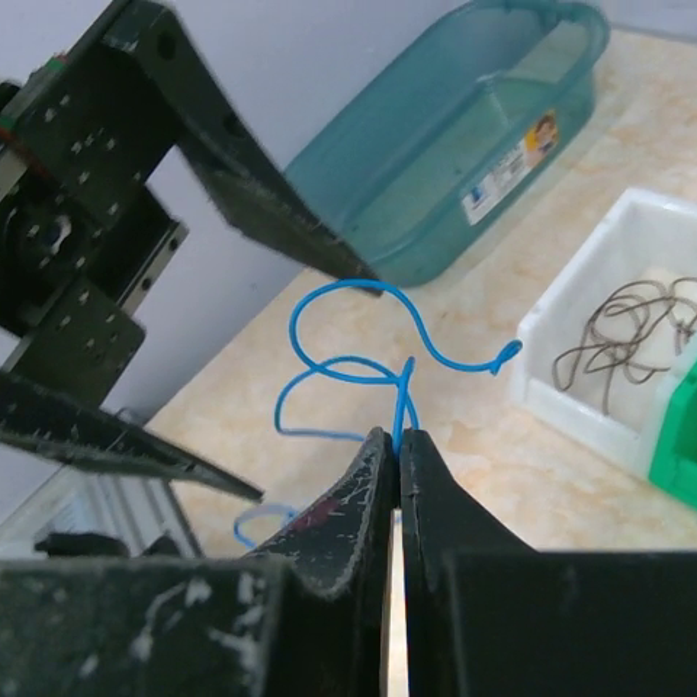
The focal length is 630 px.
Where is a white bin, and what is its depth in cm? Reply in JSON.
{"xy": [661, 238], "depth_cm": 48.4}
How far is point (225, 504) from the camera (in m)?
0.598
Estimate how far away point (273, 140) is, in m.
0.699
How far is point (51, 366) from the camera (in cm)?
21.6
